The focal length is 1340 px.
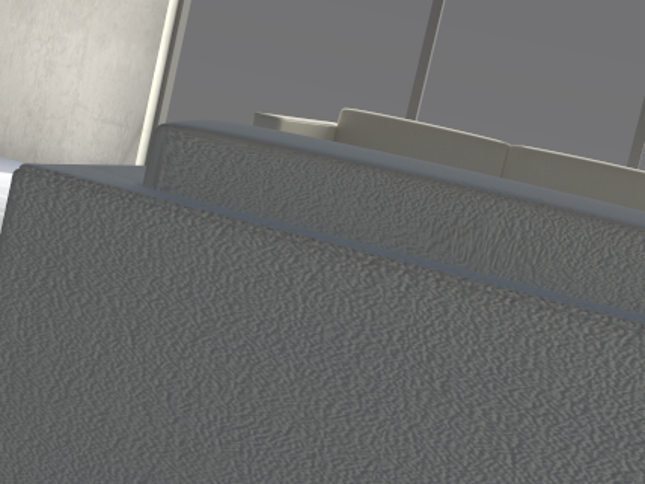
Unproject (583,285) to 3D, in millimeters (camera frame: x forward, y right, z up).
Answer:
(1003, 189, -32)

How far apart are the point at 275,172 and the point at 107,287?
0.53 ft

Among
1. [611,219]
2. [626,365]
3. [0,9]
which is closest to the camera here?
[626,365]

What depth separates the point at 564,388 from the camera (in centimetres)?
95

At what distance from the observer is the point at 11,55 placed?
6.83m

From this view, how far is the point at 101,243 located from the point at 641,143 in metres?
5.35

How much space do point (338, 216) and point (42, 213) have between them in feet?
0.77

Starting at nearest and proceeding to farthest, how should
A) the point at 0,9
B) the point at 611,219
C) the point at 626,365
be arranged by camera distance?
the point at 626,365, the point at 611,219, the point at 0,9

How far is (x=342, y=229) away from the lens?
1054mm

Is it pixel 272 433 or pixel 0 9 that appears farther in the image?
pixel 0 9

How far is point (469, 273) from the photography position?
3.25 ft

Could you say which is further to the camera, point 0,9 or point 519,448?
point 0,9

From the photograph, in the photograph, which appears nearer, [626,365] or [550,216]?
[626,365]

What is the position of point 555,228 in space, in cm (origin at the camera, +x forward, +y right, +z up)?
(101, 17, 1)

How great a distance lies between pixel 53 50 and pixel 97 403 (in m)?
5.94

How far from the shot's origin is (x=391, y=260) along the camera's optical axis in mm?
983

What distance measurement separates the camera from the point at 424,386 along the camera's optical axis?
3.19 ft

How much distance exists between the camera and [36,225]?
3.47 feet

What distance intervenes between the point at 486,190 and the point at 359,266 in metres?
0.12

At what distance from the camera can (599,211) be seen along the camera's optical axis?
102 centimetres

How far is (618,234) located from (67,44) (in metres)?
6.02

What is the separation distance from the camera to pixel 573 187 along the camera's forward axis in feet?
14.1

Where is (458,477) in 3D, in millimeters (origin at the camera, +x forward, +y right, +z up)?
(970, 96, -167)
